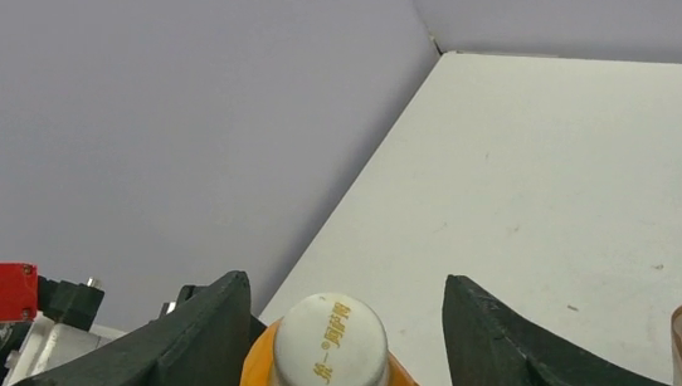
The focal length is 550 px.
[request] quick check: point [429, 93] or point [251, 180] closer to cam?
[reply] Point [251, 180]
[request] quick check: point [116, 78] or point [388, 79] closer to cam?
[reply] Point [116, 78]
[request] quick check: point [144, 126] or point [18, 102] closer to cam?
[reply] Point [18, 102]
